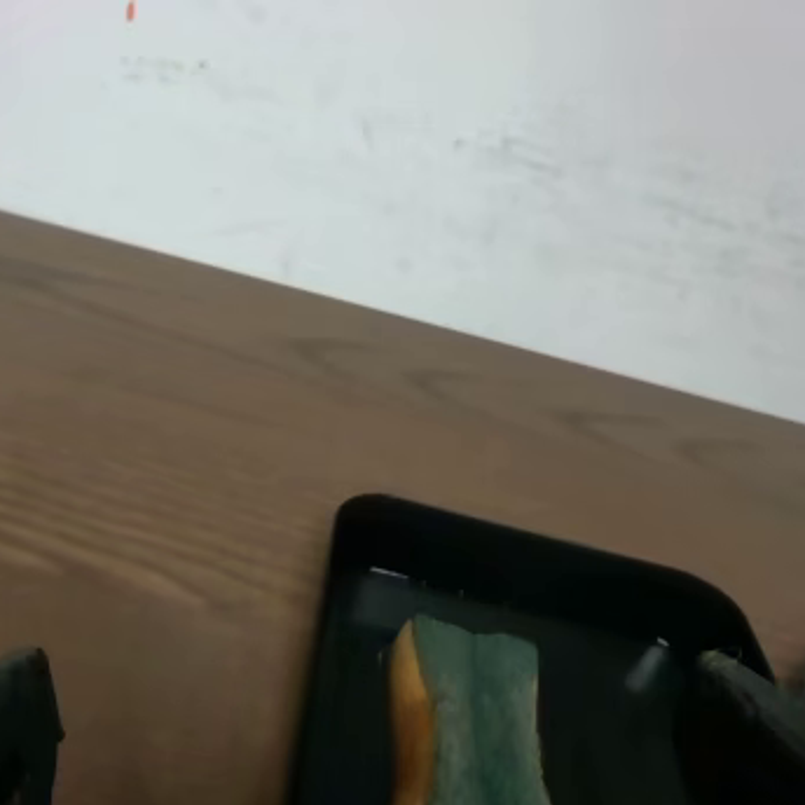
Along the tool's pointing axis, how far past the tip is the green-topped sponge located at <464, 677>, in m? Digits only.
0.137
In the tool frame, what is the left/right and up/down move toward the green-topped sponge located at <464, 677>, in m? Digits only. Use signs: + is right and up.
+0.037, -0.132
